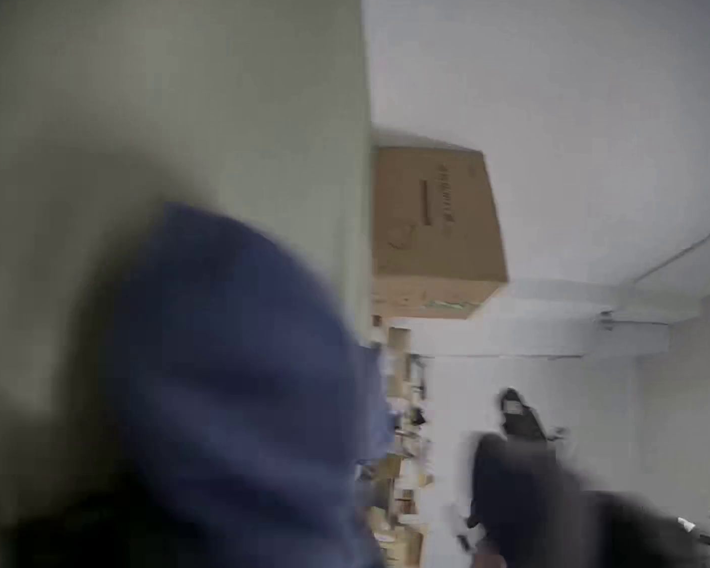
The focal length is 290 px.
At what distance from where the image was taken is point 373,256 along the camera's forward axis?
97.7 cm

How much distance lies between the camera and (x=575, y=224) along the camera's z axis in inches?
57.10

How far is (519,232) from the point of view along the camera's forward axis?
1.644 m

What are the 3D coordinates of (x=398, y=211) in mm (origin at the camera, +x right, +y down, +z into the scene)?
(161, -270, 1037)

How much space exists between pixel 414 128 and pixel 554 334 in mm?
3143

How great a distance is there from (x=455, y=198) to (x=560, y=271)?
1.769 metres

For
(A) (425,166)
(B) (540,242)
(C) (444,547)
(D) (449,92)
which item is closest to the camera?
(D) (449,92)

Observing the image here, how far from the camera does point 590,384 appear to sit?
2914mm

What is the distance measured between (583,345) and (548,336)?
2.057 feet

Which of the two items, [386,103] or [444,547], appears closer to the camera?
[386,103]

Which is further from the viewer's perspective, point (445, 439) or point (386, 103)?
point (445, 439)

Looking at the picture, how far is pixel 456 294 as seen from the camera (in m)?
1.071

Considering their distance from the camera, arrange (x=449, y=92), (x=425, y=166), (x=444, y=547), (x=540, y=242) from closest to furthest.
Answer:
(x=449, y=92)
(x=425, y=166)
(x=540, y=242)
(x=444, y=547)

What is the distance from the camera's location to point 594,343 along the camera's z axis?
2.858 metres

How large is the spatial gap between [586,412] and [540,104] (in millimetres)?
3984

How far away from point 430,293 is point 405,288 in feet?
0.376

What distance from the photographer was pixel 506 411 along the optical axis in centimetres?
33.1

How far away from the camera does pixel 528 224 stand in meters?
1.553

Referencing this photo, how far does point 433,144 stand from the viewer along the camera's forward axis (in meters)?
1.117

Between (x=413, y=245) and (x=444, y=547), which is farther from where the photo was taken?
(x=444, y=547)

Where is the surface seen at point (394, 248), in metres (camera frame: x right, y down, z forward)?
(0.137, -0.126, 0.985)

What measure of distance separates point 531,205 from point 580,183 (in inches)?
12.65

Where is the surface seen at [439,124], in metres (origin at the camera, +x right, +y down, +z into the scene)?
(0.334, -0.645, 1.008)
